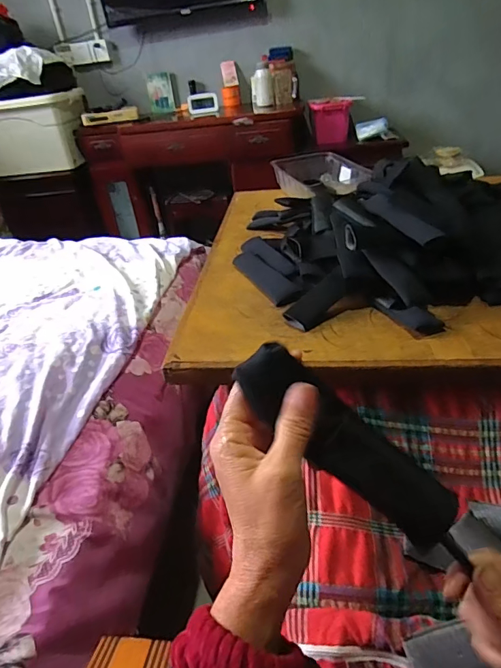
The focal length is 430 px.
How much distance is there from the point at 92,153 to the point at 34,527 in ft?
6.402

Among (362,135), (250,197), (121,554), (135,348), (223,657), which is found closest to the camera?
(223,657)

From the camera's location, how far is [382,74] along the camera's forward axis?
201.7 centimetres

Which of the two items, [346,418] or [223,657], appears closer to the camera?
[223,657]

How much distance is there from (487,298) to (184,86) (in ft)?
6.732

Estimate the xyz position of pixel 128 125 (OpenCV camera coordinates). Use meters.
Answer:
(-0.559, -0.955, 1.965)

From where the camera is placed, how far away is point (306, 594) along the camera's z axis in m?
0.447

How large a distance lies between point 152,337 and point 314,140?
1.583 metres

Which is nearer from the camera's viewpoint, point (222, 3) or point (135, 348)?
point (135, 348)

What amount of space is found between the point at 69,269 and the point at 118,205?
1256 mm

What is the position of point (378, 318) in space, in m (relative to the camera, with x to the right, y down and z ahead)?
(0.185, -0.023, 0.618)

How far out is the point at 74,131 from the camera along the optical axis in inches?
79.77

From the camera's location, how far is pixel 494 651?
0.970 feet

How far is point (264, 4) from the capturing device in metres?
1.923

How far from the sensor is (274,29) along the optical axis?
198.7cm

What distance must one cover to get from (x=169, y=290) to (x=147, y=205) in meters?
1.331

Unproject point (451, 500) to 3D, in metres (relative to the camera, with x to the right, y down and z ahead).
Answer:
(0.138, 0.114, 0.295)

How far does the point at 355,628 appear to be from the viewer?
1.350 ft

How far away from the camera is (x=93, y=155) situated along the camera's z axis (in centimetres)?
208.8

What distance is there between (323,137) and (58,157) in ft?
4.105

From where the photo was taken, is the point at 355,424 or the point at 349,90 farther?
the point at 349,90

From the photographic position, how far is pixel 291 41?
6.579 ft

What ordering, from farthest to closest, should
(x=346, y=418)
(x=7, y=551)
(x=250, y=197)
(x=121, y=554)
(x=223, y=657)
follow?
(x=250, y=197), (x=121, y=554), (x=7, y=551), (x=346, y=418), (x=223, y=657)
